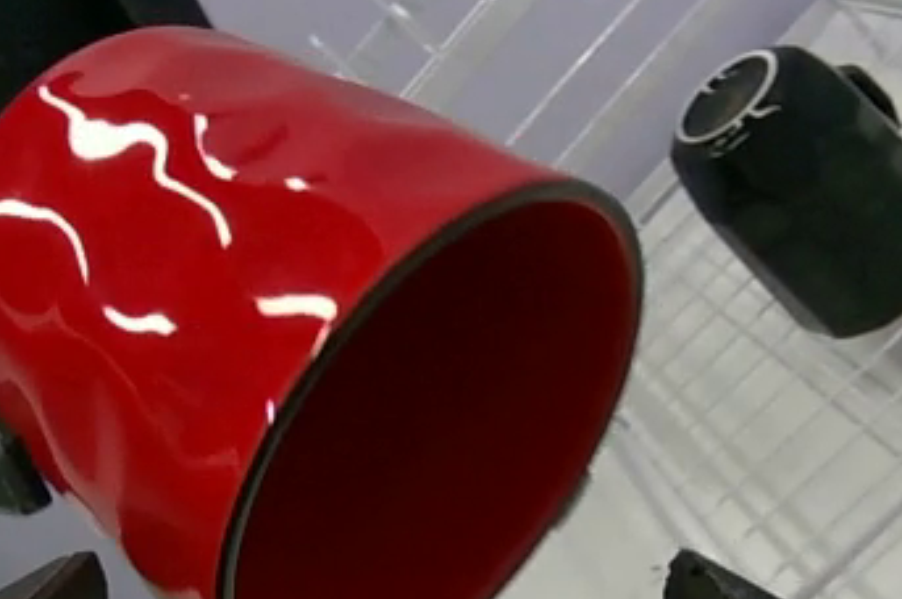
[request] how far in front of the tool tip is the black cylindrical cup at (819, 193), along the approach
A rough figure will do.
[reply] Around 24 cm forward.
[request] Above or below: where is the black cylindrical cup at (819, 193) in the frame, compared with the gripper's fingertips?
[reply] The black cylindrical cup at (819, 193) appears above the gripper's fingertips in the frame.
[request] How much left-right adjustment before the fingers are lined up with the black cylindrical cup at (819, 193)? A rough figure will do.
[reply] Should be 17 cm right.
